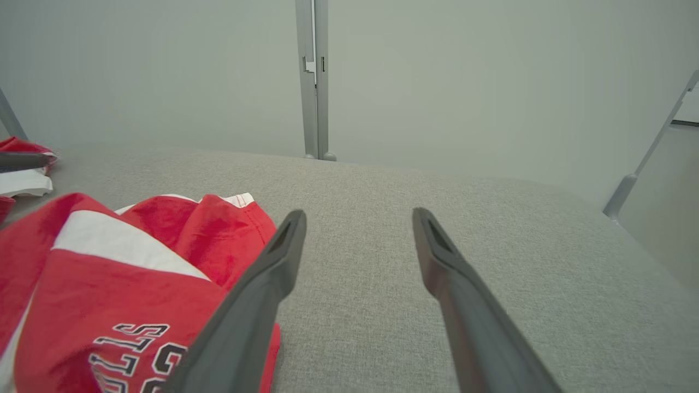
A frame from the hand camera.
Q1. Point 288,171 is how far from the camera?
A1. 415 millimeters or so.

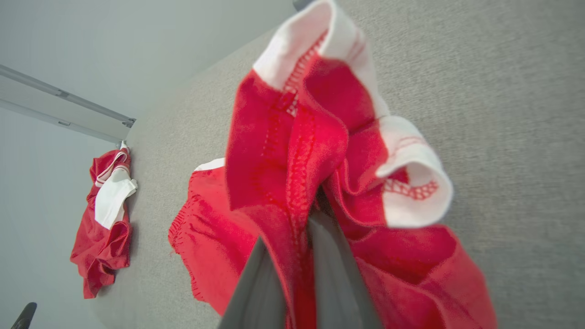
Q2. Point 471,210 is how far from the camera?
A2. 122 millimeters or so.

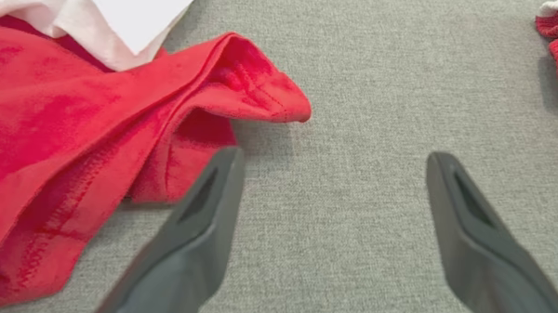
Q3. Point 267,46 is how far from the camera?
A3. 244 millimeters or so.

